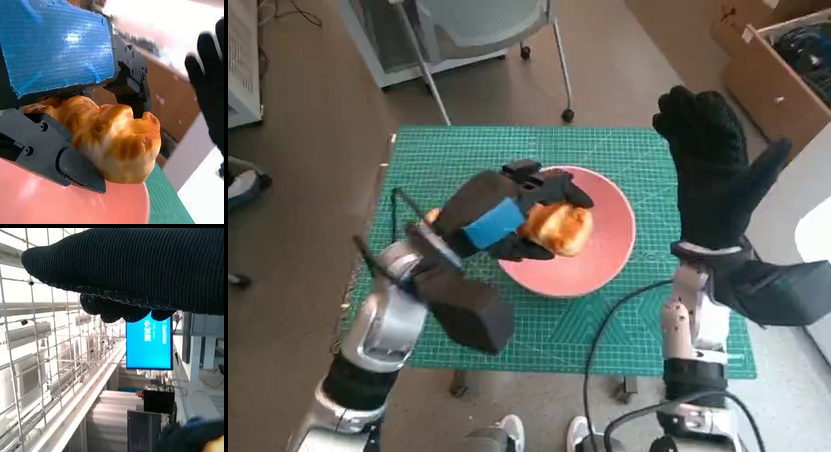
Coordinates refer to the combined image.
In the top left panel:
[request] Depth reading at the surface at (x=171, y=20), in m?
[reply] 2.11
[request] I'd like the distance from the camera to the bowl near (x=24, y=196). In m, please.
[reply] 0.23
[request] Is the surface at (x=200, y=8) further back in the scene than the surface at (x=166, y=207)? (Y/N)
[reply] Y.
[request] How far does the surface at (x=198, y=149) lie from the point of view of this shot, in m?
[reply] 0.84
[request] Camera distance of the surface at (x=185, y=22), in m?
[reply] 1.99
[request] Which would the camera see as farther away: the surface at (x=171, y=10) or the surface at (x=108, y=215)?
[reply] surface at (x=171, y=10)
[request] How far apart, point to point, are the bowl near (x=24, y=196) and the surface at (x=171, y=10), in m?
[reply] 2.41
